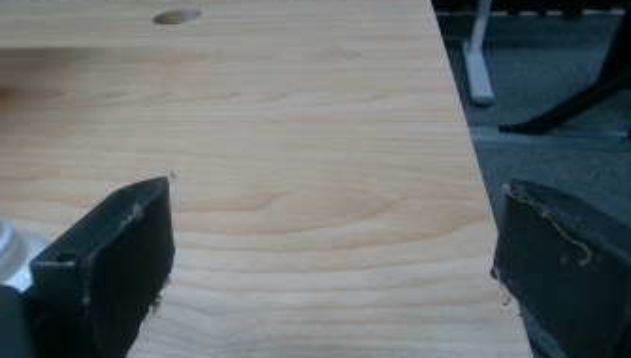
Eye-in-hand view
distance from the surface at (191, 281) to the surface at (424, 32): 11 in
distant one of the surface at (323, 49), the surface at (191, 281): the surface at (323, 49)
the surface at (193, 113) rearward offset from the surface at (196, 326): 4 in
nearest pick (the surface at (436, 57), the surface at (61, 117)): the surface at (61, 117)
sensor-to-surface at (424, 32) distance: 13 in
